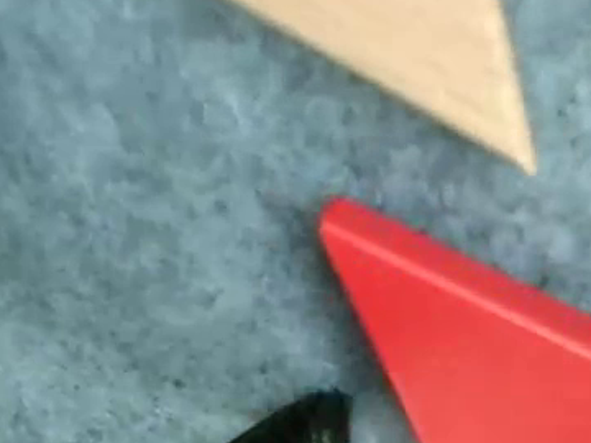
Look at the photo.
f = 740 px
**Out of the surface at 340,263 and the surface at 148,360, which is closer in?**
I'd say the surface at 340,263.

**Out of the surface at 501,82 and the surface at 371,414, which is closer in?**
I'd say the surface at 501,82.

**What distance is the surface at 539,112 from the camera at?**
Its depth is about 3.3 inches.

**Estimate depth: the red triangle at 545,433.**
It's 3.7 inches away.

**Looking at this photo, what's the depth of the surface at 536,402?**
3.6 inches or so.

